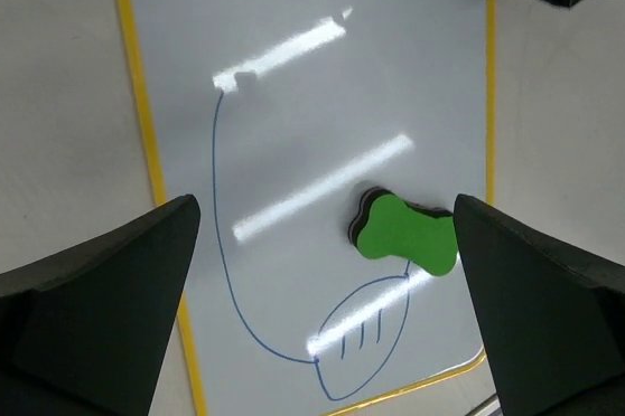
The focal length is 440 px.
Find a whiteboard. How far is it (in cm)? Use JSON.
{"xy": [308, 72], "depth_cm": 24.2}
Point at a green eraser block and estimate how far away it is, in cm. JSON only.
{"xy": [390, 226], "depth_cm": 26.3}
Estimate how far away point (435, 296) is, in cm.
30.1
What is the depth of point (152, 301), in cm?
11.4
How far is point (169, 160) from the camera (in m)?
0.228
